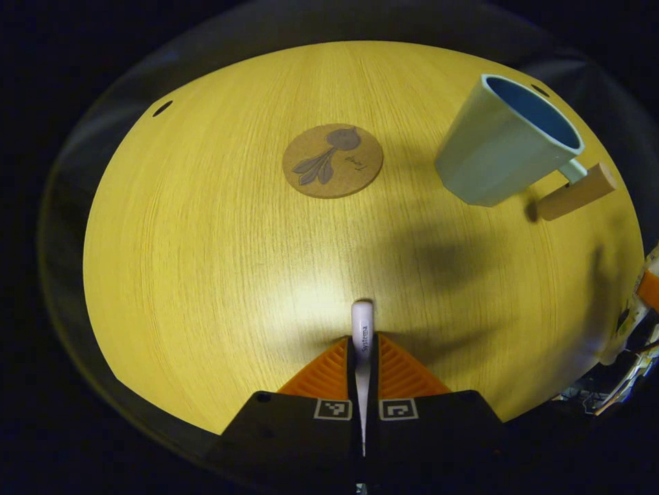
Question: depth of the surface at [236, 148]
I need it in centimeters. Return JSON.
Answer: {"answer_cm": 18.5}

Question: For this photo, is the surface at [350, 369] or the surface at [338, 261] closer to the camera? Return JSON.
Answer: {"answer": "surface at [350, 369]"}

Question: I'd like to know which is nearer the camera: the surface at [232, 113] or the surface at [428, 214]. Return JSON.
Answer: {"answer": "surface at [428, 214]"}

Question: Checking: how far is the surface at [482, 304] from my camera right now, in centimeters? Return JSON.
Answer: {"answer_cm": 13.4}

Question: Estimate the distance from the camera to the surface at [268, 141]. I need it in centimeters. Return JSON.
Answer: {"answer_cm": 18.3}

